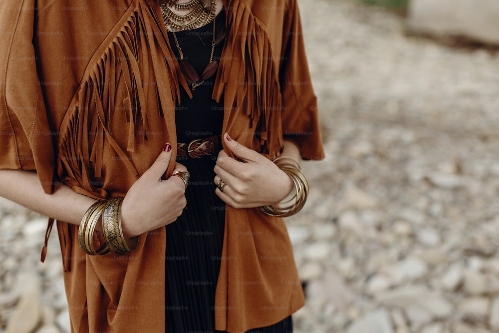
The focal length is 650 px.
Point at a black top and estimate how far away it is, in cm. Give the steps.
Pixel: (202, 101)
Opposite edges: (197, 138), (202, 26)
Apparent size = √((202 − 197)² + (138 − 26)²) = 112 px
Physical size ≈ 14.4 cm
Distance = focal length × physical size ÷ apparent size = 650 × 14.4 ÷ 112 = 83.6 cm
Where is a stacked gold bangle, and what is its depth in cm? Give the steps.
Pixel: (298, 186)
Opposite edges: (285, 216), (295, 160)
Apparent size = √((295 − 285)² + (216 − 160)²) = 57 px
Physical size ≈ 7.9 cm
Distance = focal length × physical size ÷ apparent size = 650 × 7.9 ÷ 57 = 90.1 cm
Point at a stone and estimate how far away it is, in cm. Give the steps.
Pixel: (416, 299)
Opposite edges: (376, 295), (452, 306)
Apparent size = √((452 − 376)² + (306 − 295)²) = 77 px
Physical size ≈ 18.3 cm
Distance = focal length × physical size ÷ apparent size = 650 × 18.3 ÷ 77 = 154.5 cm
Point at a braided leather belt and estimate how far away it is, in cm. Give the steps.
Pixel: (200, 147)
Opposite edges: (176, 152), (220, 144)
Apparent size = √((220 − 176)² + (152 − 144)²) = 45 px
Physical size ≈ 5.8 cm
Distance = focal length × physical size ÷ apparent size = 650 × 5.8 ÷ 45 = 83.8 cm
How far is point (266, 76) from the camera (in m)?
0.85
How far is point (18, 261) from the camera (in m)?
1.62
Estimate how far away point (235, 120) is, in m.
0.83
